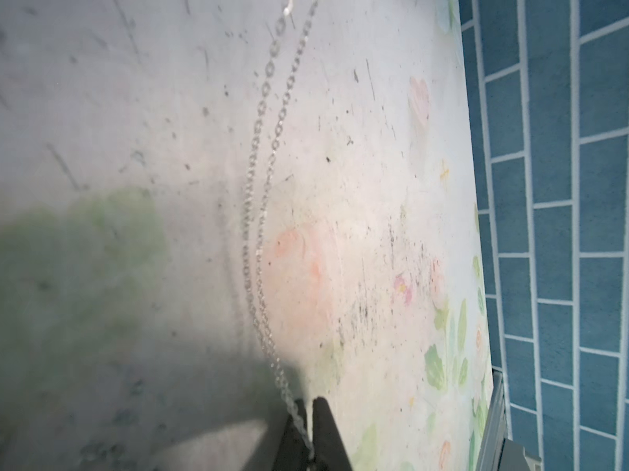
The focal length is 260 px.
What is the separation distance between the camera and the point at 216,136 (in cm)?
7.6

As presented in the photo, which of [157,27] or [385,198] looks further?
[385,198]

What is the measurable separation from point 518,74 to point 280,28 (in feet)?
1.118

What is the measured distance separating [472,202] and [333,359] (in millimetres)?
272

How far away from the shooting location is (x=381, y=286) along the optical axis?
0.144m

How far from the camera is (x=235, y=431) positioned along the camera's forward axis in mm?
74

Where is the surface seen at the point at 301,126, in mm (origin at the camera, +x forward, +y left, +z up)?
(102, 5, 38)

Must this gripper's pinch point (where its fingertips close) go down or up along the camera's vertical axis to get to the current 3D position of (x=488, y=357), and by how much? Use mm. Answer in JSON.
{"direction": "down", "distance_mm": 101}

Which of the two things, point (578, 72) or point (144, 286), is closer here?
point (144, 286)

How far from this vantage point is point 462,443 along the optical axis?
0.255 meters

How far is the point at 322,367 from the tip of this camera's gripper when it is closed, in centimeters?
1.5

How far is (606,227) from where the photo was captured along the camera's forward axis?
0.303 meters

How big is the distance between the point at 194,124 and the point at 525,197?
402 mm

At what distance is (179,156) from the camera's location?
68mm

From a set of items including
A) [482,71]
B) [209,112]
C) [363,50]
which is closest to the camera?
[209,112]

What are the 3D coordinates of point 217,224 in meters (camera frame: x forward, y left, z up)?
(0.074, 0.027, 0.003)

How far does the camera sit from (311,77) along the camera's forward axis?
0.354 ft

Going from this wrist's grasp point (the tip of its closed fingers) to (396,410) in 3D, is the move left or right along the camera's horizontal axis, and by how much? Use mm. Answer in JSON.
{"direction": "right", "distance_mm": 50}

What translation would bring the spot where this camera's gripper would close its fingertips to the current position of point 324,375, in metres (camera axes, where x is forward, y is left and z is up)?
(0.013, -0.006, 0.002)

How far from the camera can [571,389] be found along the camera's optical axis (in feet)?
1.209

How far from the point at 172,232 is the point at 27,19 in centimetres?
4.3

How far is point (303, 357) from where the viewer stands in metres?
0.097

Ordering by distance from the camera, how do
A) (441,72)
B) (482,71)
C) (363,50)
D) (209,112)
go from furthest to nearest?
1. (482,71)
2. (441,72)
3. (363,50)
4. (209,112)

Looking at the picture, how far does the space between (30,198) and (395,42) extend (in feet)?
0.612

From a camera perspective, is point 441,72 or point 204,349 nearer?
point 204,349

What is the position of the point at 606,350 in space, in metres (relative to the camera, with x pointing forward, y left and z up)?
(0.332, -0.369, -0.136)

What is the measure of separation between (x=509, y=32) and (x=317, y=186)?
1.149ft
